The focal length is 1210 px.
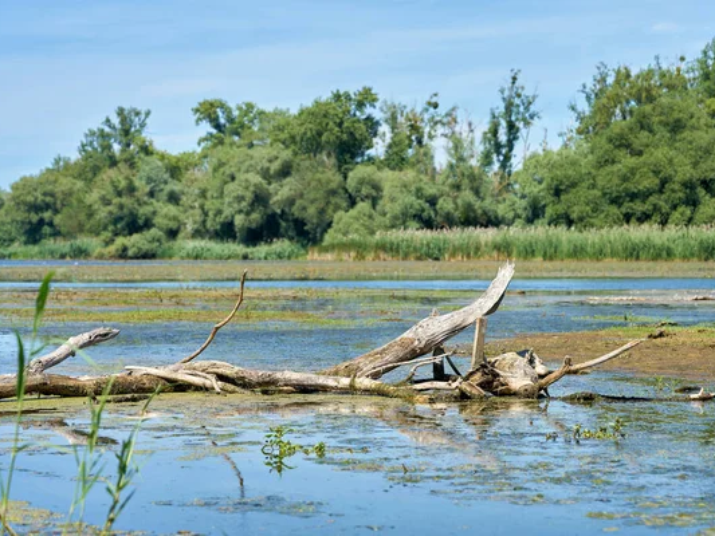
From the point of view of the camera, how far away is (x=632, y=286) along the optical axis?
39.1 meters

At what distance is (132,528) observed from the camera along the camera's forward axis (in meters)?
7.67

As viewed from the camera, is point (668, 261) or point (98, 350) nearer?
point (98, 350)

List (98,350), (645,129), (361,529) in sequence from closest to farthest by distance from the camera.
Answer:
(361,529), (98,350), (645,129)

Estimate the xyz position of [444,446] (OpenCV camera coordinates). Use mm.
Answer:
(737, 1514, 10258)

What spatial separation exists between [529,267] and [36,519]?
1919 inches

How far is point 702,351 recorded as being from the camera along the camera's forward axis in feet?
58.6

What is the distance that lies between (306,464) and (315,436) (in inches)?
49.9

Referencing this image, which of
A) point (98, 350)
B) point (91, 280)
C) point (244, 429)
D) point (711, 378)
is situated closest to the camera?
point (244, 429)

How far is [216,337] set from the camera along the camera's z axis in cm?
2187

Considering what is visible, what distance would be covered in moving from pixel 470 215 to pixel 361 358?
65333 mm

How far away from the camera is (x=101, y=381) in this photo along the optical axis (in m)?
13.1

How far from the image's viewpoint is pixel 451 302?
1149 inches

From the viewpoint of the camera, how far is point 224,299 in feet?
110

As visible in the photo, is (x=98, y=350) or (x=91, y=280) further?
(x=91, y=280)

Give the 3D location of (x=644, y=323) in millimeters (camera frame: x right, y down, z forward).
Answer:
(5496, 1066, 23188)

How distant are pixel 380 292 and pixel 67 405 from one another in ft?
78.7

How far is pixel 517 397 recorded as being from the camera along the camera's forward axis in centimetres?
1337

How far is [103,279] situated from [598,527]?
43.9 meters

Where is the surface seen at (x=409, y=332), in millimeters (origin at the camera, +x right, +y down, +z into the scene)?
(599, 745, 13900)

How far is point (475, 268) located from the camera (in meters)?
54.2

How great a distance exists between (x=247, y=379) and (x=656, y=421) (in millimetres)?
4578

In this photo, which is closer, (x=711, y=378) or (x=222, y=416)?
(x=222, y=416)
